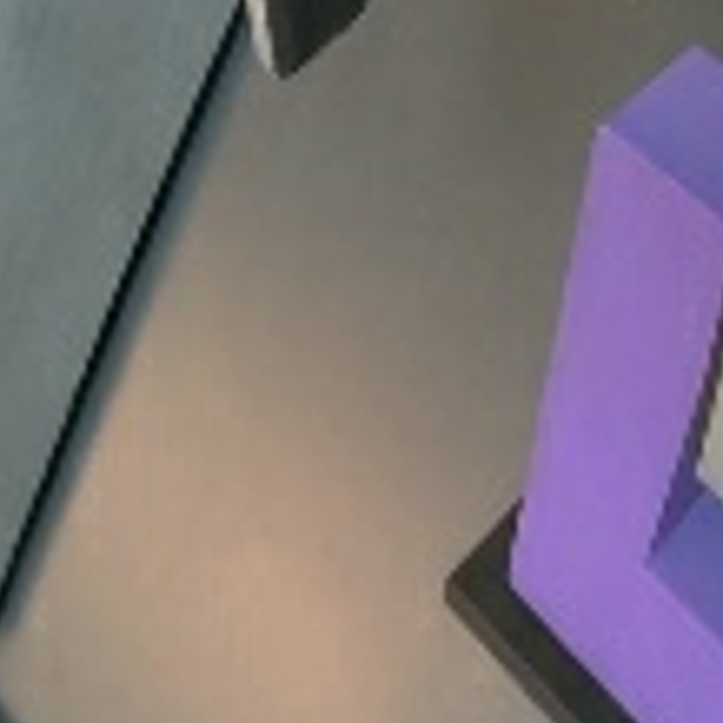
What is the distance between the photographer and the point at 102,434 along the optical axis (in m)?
0.356

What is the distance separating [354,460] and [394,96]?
0.081 metres

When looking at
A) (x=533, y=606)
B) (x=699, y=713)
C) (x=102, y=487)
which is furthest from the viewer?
(x=102, y=487)

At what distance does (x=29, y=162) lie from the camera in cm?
33.3

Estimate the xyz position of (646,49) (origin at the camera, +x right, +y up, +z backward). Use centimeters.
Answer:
(7.5, 6.1, -26.7)

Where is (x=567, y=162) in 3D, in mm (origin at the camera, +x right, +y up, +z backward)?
(56, 40, -276)

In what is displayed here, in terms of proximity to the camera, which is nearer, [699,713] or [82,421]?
[699,713]

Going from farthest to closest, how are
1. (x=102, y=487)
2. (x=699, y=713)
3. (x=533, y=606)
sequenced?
(x=102, y=487)
(x=533, y=606)
(x=699, y=713)

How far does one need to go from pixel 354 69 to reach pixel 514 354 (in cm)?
8.4

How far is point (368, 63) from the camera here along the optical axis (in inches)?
12.22

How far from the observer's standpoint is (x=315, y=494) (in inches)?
12.22

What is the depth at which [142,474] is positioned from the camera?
13.62 inches

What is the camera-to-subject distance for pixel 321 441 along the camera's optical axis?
31.1 cm

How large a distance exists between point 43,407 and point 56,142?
6.6 cm

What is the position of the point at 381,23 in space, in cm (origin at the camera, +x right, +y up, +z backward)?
(0.6, 7.5, -30.9)

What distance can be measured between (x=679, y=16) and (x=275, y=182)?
0.418 feet

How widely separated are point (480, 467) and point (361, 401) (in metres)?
0.041

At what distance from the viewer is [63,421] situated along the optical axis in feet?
1.161

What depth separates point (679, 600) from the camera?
20.1 centimetres

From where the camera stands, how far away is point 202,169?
34.1cm

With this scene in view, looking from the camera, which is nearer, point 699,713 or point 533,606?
point 699,713

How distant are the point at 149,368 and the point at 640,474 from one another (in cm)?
19.5
